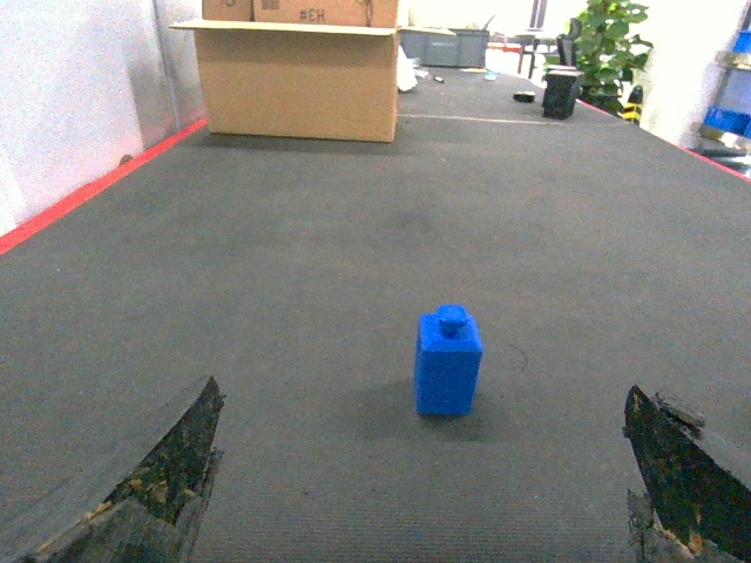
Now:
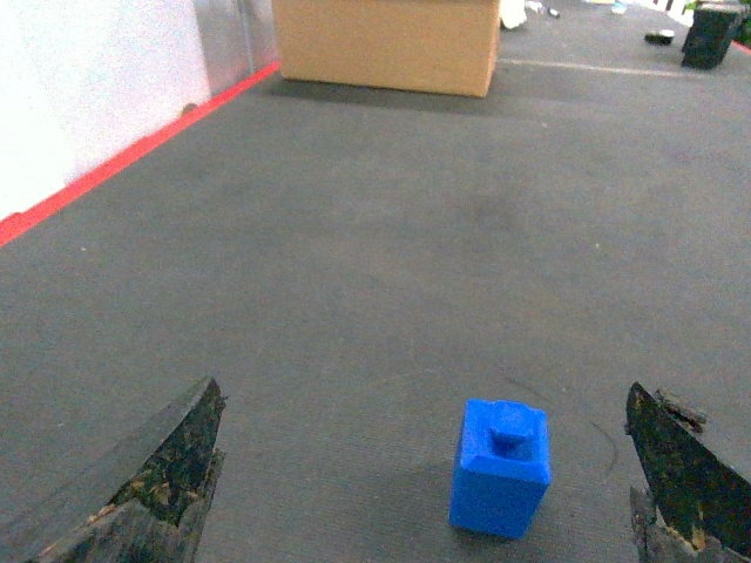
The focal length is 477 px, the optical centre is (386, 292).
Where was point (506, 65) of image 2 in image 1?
[405, 118]
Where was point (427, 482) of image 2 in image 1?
[396, 390]
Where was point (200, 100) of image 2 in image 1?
[135, 152]
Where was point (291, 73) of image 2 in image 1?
[218, 127]
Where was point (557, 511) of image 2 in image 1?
[491, 395]
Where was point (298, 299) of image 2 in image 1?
[267, 290]
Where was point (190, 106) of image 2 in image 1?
[127, 157]
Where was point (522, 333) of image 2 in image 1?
[449, 296]
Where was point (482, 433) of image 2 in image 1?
[434, 327]
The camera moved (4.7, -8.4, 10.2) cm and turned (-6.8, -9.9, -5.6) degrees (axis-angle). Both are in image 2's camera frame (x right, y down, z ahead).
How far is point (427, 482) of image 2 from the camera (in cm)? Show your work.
Match in image 1: (396, 390)
Lens distortion: small
With the camera's turn undone = (396, 390) rotated by (6.8, 9.9, 5.6) degrees = (472, 338)
Disparity in y = 338 - 482 = -144 px
Pixels from centre = 338 - 292 = 46 px
Depth = (focal length * move down - pixels from centre * move ahead) / disparity = (477 * (-8.4) - 46 * 10.2) / (-144) = (-4006.8 - 469.2) / (-144) = -4476 / (-144) = 31.1 cm
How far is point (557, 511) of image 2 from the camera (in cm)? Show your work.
Match in image 1: (491, 395)
Lens distortion: small
With the camera's turn undone = (491, 395) rotated by (6.8, 9.9, 5.6) degrees = (570, 355)
Disparity in y = 355 - 511 = -156 px
Pixels from centre = 355 - 292 = 63 px
Depth = (focal length * move down - pixels from centre * move ahead) / disparity = (477 * (-8.4) - 63 * 10.2) / (-156) = (-4006.8 - 642.6) / (-156) = -4649.4 / (-156) = 29.8 cm
